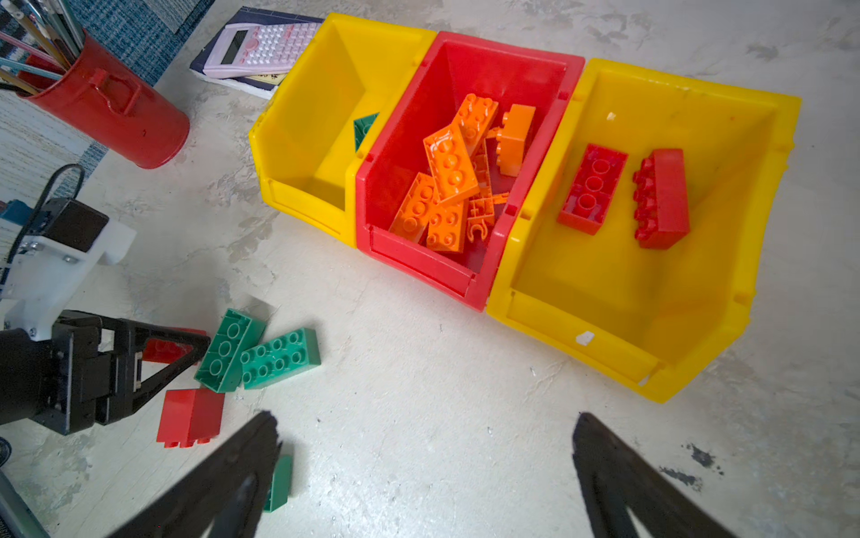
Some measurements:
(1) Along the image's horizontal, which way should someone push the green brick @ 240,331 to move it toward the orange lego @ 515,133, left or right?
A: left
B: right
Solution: B
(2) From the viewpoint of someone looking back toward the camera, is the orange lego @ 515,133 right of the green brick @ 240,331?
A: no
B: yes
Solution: A
